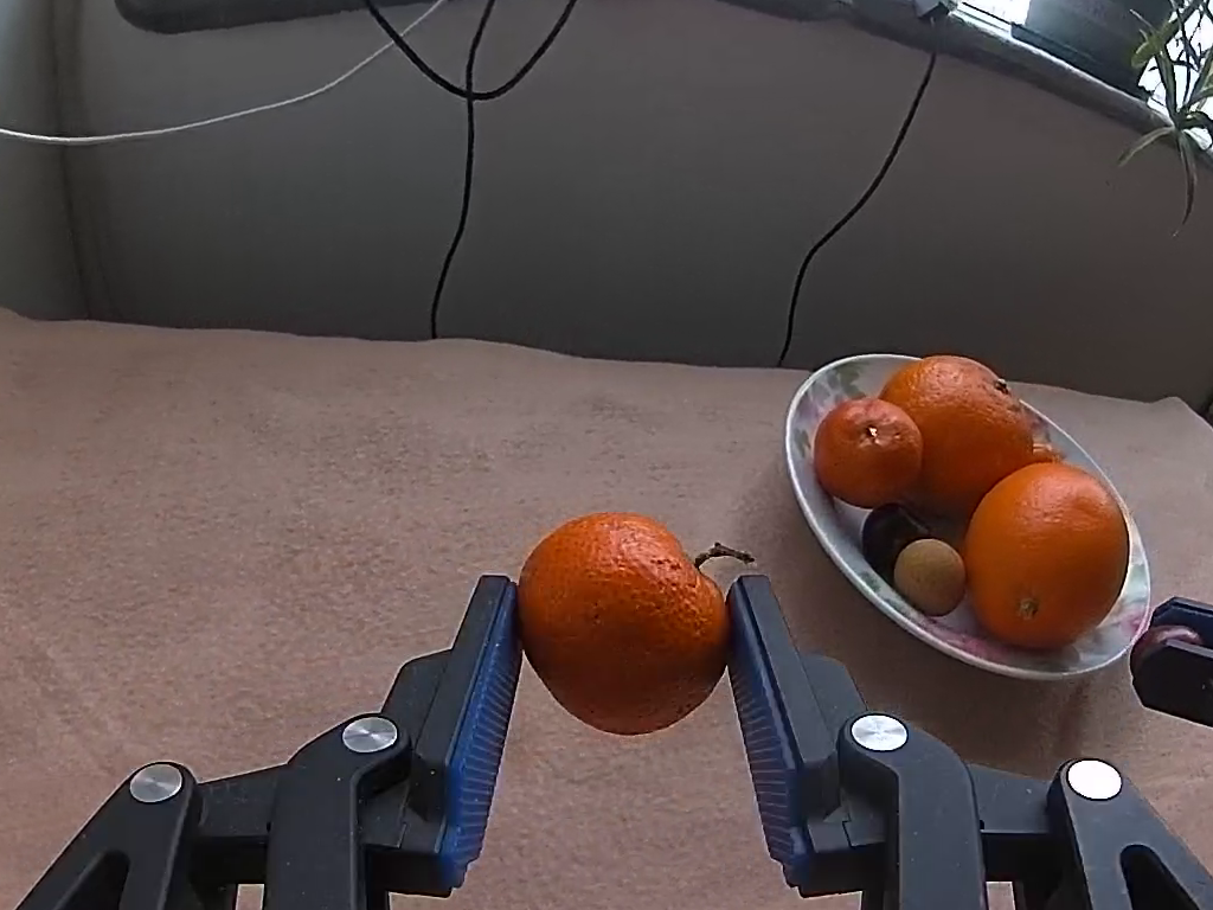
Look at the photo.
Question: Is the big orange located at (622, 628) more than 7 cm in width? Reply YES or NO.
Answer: NO

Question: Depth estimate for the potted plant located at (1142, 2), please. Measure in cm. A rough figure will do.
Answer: 41 cm

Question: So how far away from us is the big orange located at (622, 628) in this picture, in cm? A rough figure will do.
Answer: 10 cm

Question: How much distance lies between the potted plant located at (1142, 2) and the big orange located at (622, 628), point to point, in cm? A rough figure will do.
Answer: 63 cm

